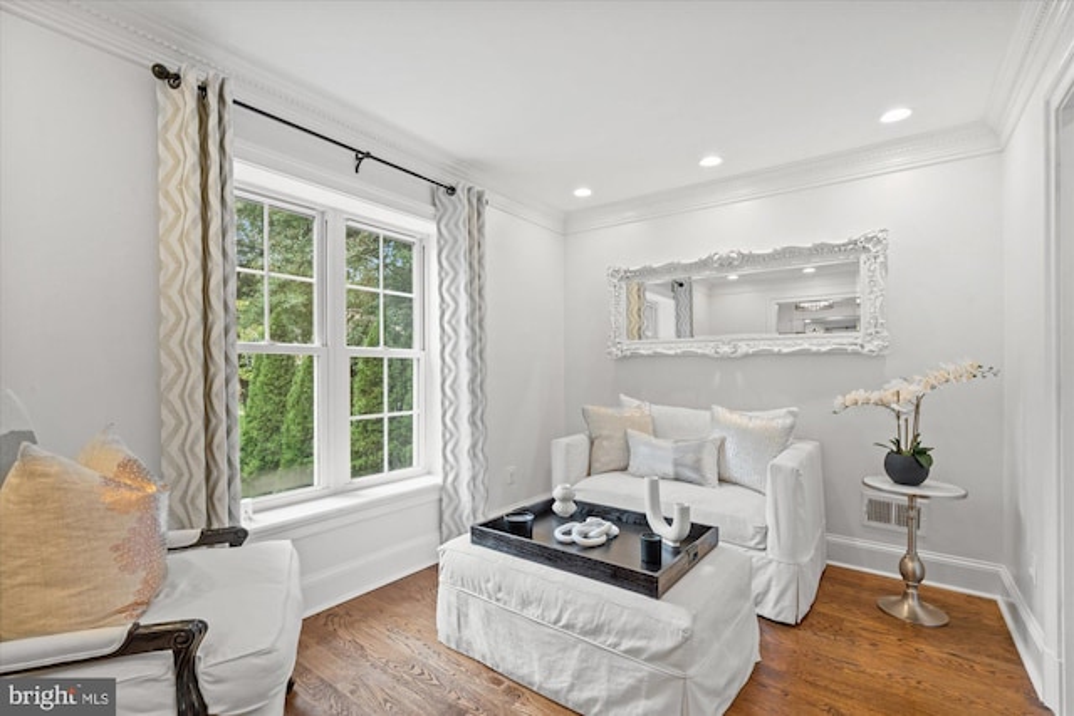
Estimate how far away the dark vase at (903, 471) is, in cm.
256.4
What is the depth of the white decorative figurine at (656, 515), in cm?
207.0
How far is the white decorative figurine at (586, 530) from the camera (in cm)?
216.4
